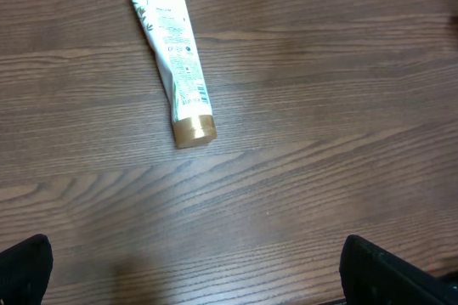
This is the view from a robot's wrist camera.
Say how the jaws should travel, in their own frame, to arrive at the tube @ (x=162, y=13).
left: 35 mm, up: 78 mm, forward: 300 mm

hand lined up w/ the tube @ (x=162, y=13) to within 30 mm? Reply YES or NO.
NO

